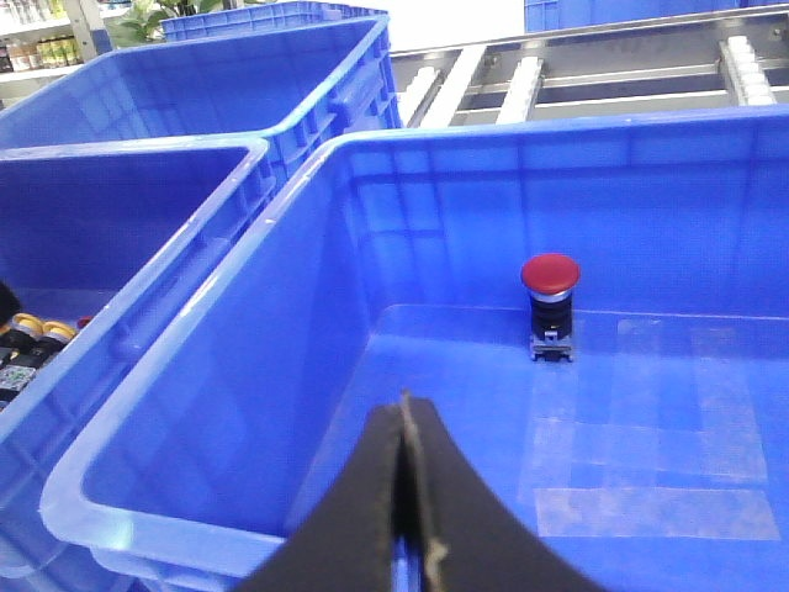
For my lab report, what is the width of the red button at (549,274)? 3.8 cm
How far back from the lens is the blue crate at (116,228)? 58.2 cm
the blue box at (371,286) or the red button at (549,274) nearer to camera the red button
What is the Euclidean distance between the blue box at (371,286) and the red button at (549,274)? 15.8 cm
